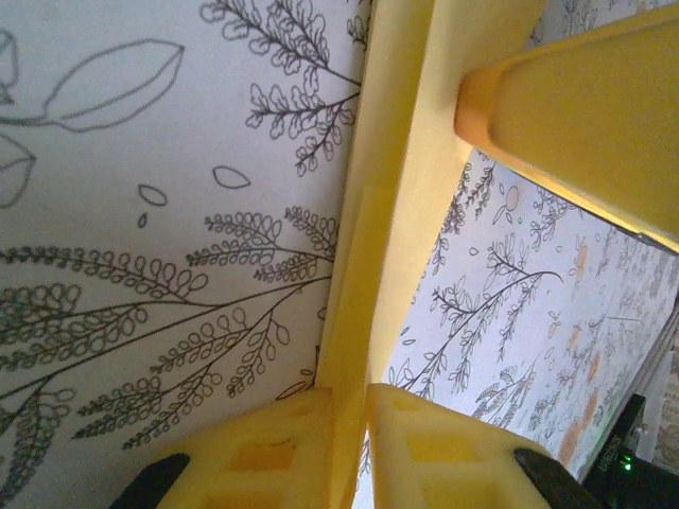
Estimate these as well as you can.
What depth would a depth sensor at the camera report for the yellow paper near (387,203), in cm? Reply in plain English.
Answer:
Roughly 9cm.
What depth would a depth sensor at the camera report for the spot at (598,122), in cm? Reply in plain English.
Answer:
Roughly 7cm.
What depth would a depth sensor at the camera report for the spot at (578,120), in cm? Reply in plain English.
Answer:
Roughly 7cm.
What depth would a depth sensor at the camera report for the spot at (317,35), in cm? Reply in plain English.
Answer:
Roughly 8cm.
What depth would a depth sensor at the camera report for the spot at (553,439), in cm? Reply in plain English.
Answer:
Roughly 24cm.
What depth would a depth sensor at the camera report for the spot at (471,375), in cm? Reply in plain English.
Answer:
Roughly 15cm.
